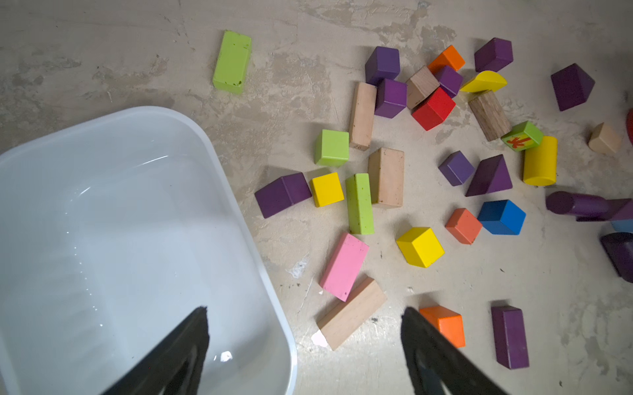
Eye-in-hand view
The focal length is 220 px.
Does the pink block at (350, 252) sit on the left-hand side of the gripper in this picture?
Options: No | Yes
No
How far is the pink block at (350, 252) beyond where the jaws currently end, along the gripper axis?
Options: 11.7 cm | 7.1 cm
11.7 cm
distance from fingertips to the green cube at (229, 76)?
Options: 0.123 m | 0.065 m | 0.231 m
0.231 m
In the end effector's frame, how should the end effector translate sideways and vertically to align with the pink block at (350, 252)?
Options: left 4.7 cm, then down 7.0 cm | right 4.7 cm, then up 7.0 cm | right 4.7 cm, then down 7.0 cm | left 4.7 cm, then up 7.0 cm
right 4.7 cm, then down 7.0 cm
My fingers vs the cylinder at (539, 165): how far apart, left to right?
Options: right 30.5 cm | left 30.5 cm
right 30.5 cm
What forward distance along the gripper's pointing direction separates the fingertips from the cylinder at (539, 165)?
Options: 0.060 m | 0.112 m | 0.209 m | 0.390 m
0.209 m
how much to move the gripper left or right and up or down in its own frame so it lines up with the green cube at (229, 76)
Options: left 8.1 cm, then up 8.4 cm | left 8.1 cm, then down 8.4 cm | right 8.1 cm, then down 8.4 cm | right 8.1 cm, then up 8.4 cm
left 8.1 cm, then up 8.4 cm
